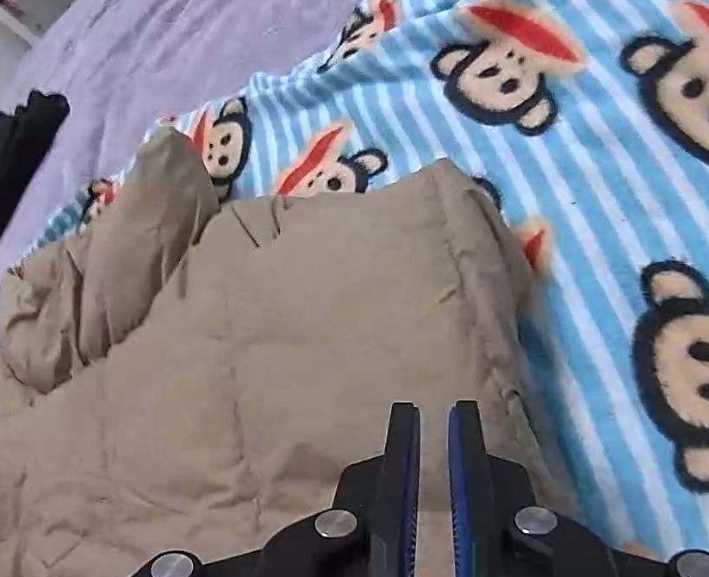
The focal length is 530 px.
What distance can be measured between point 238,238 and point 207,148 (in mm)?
149

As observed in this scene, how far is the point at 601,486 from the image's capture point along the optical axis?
15.3cm

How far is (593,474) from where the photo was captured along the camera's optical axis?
0.514 feet

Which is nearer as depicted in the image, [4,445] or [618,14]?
[618,14]

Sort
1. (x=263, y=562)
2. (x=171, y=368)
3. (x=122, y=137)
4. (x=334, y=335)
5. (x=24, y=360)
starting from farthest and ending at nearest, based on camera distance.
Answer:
(x=122, y=137)
(x=24, y=360)
(x=171, y=368)
(x=334, y=335)
(x=263, y=562)

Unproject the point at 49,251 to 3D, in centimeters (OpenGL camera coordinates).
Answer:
(-25.1, 2.9, -38.2)

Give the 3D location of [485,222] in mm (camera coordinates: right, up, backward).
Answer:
(44, 23, -175)

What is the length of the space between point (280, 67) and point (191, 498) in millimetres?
323

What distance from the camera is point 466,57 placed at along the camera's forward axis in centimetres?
25.7

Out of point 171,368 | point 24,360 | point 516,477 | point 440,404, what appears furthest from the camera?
point 24,360

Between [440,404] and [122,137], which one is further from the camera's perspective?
[122,137]

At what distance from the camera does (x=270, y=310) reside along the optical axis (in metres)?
0.201

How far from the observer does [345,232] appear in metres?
0.196

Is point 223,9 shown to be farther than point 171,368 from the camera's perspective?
Yes

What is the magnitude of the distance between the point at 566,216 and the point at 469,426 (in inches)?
4.90

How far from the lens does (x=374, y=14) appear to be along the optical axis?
1.044 feet

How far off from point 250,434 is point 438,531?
77 mm

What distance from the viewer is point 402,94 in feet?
0.907

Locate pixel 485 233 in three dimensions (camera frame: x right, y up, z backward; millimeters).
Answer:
(43, 18, -172)

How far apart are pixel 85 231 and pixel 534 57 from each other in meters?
0.324

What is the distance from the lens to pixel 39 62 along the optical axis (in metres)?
1.059

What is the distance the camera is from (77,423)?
25.8 cm

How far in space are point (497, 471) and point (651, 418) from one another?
0.096m
